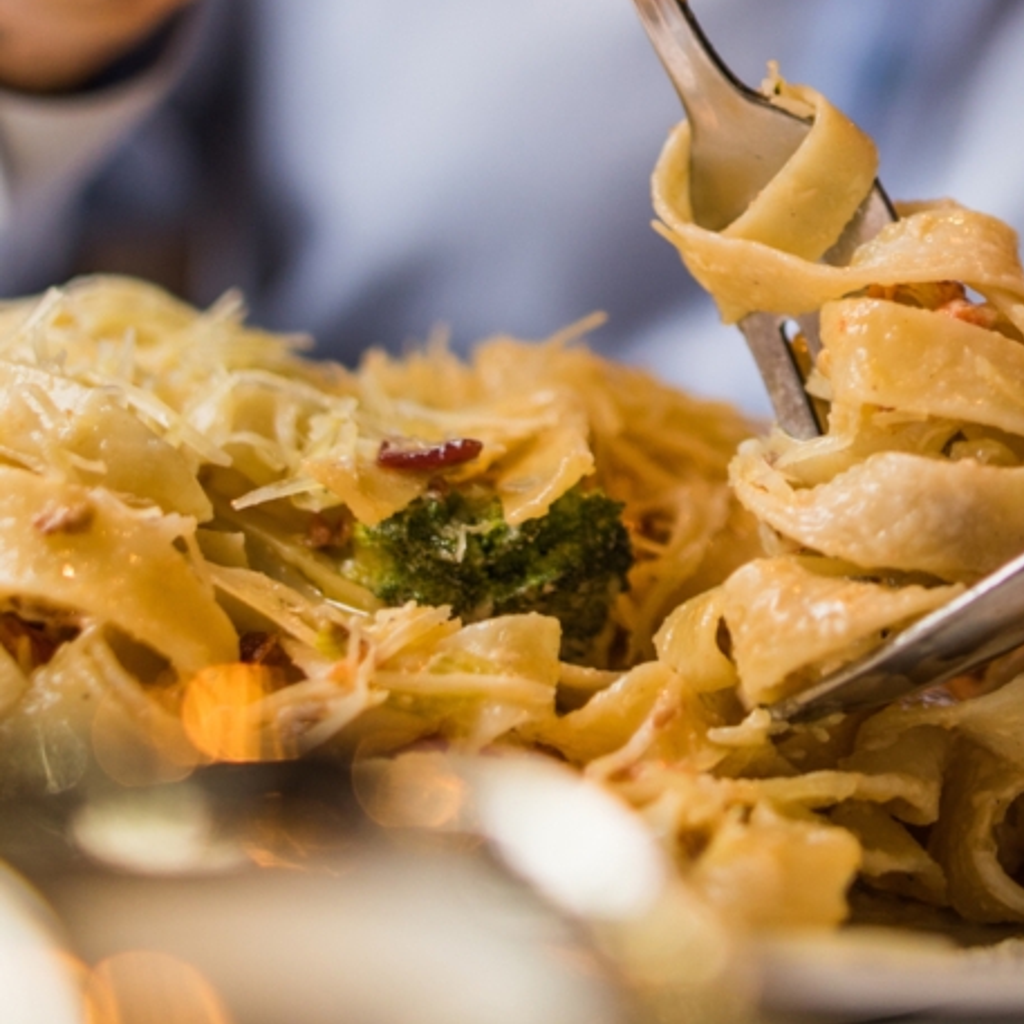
- The bacon bit near [429, 455] — depth? Answer in a sentence.
- The bacon bit near [429, 455] lies at roughly 28.8 centimeters from the camera.
- Can you estimate how long the bacon bit near [429, 455] is? Answer in a sentence.
- The longest measurement of the bacon bit near [429, 455] is around 1.5 centimeters.
- Can u tell how long the broccoli floret is
Answer in a sentence.
- At full length, the broccoli floret measures close to 3.9 centimeters.
- For this image, determine the depth of the broccoli floret. Answer in a sentence.
- The depth at the broccoli floret is 28.5 centimeters.
